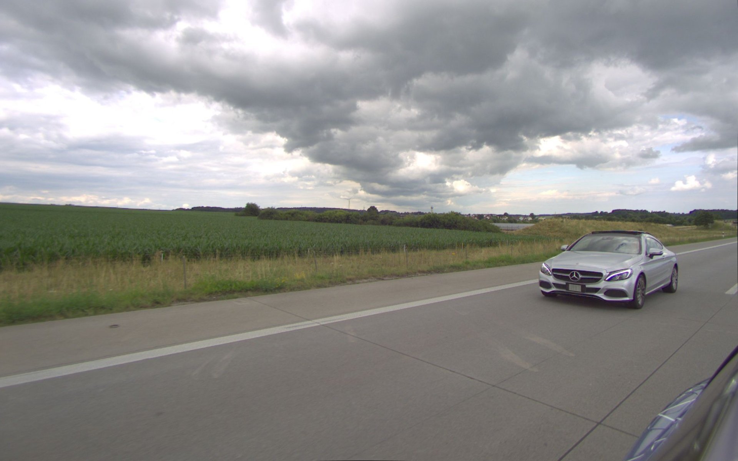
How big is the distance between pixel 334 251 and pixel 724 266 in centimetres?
2133

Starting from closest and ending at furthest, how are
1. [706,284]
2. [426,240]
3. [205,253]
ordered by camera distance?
[706,284] → [205,253] → [426,240]

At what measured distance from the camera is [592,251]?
896cm

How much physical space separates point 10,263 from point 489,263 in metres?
21.2

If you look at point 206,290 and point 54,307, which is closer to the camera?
point 54,307

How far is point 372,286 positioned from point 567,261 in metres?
4.37

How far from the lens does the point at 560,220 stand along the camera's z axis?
231 feet

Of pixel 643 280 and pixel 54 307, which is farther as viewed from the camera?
pixel 643 280

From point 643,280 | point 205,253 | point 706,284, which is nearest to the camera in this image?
point 643,280

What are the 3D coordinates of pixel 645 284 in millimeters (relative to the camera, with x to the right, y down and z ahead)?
(5204, 1048, 7049)

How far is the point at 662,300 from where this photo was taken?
25.4ft

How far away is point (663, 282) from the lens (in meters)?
8.14

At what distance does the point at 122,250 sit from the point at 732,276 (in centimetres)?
2535

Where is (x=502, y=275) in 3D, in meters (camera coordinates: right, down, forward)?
(4.22, 1.45, 11.63)

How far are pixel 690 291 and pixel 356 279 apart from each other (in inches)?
316

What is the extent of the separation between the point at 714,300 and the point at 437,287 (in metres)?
5.56

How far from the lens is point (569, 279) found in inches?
295

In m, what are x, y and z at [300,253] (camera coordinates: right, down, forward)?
(-4.59, 1.90, 27.63)

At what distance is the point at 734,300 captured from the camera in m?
7.75

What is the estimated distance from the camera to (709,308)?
7068 millimetres

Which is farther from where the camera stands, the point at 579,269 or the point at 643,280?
the point at 579,269

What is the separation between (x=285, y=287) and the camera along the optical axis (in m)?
9.08

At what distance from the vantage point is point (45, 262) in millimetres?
16424
